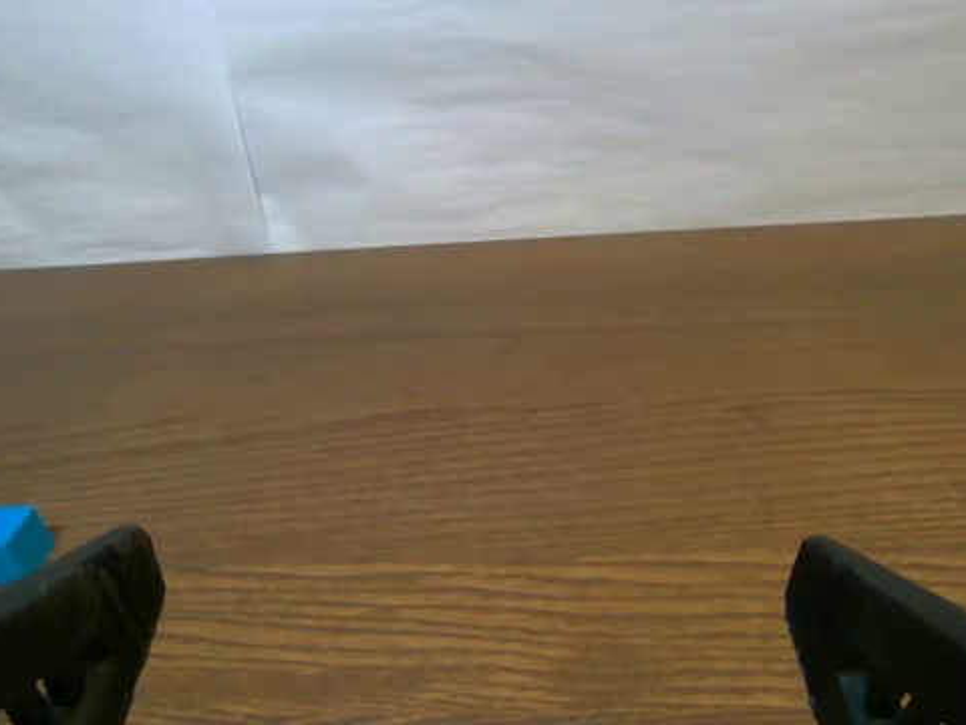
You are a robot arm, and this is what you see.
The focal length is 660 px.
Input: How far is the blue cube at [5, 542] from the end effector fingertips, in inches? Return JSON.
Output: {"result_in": 12.2}
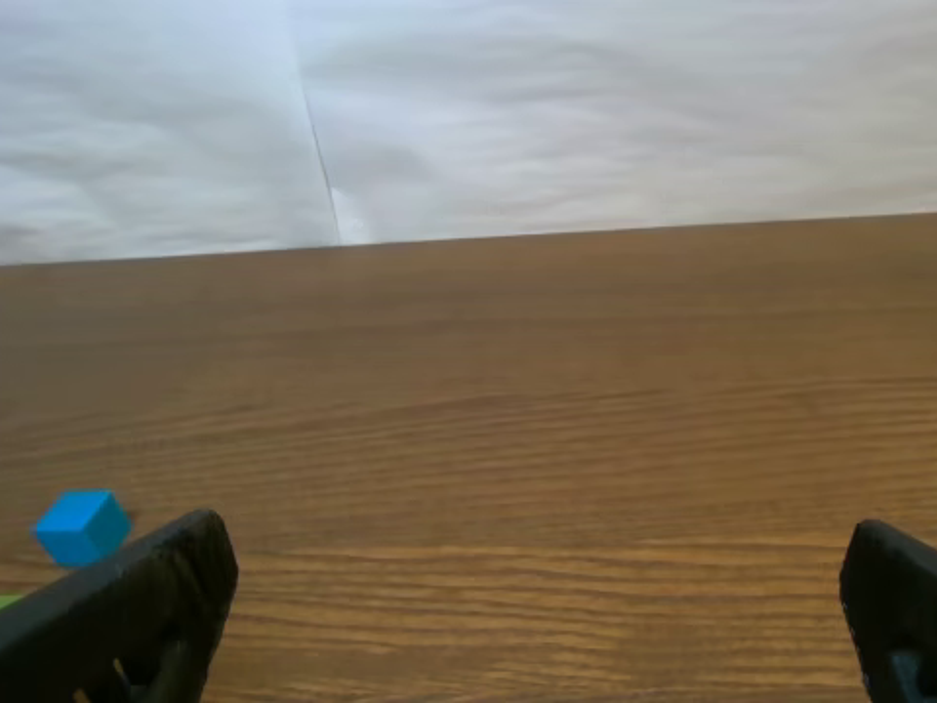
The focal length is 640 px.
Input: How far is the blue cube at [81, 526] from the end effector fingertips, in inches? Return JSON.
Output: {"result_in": 12.3}
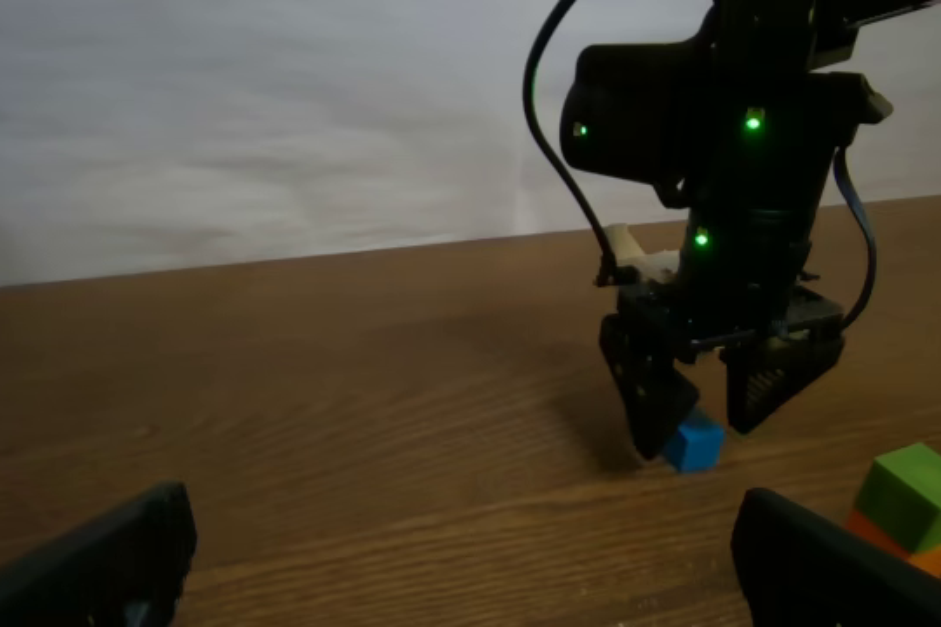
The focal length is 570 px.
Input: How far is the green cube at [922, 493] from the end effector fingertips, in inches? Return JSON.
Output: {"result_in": 8.7}
